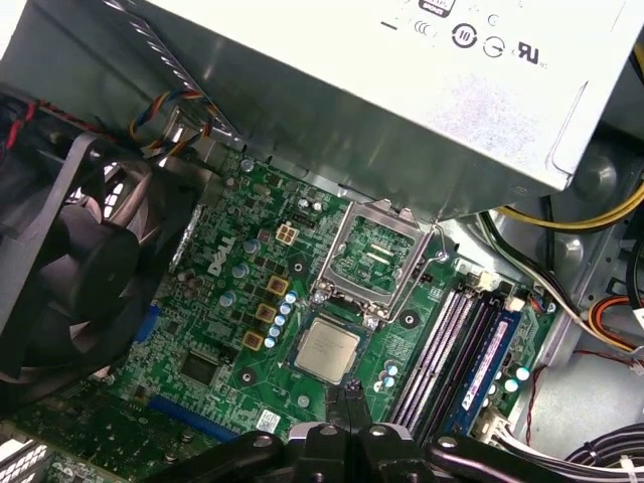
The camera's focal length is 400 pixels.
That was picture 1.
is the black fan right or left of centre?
Left.

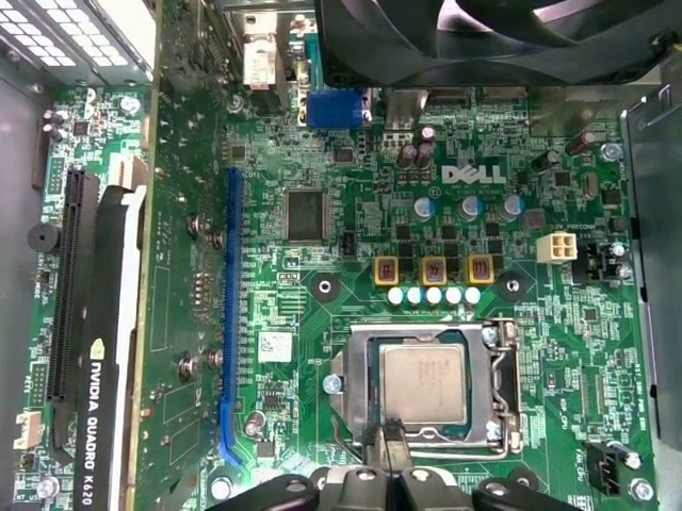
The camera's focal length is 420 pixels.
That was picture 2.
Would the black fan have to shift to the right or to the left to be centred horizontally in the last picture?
Left.

